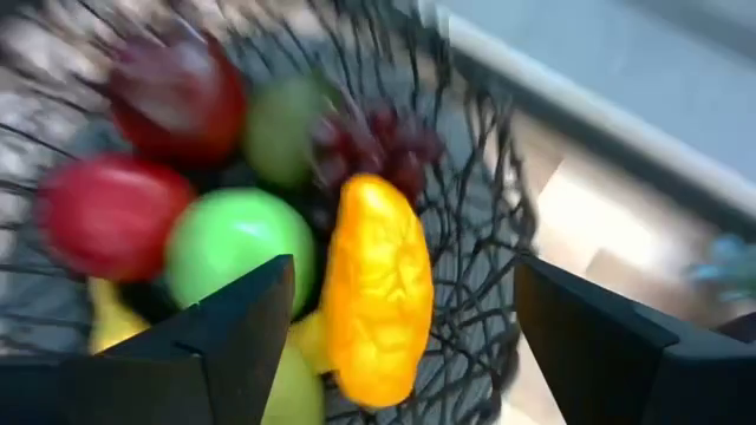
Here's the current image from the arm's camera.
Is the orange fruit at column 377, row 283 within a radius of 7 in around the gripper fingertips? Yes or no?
yes
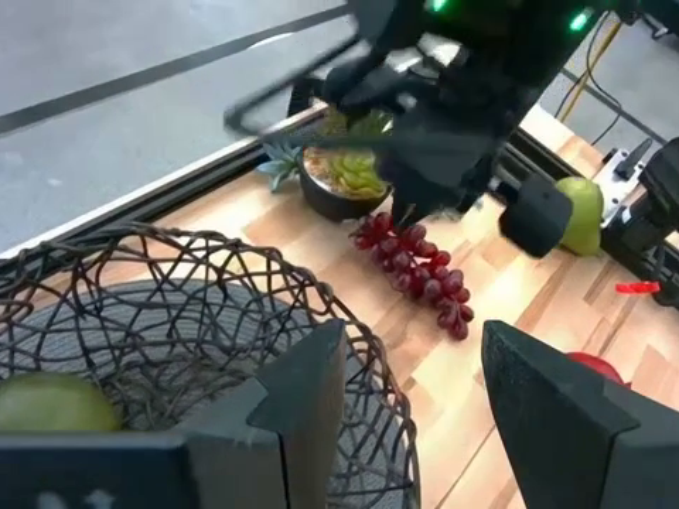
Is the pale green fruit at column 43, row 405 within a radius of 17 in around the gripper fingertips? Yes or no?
yes
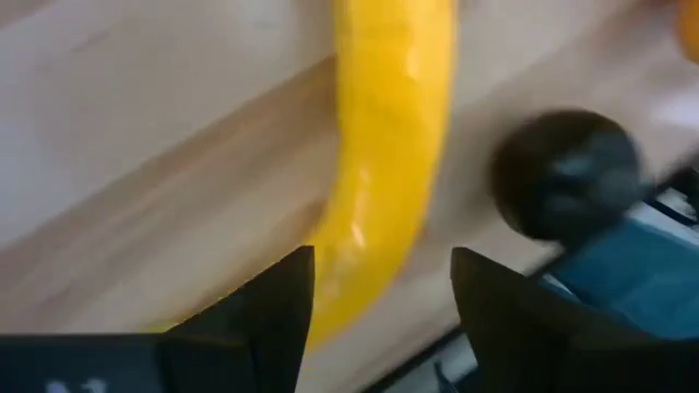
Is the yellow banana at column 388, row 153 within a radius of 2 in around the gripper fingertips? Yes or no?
yes
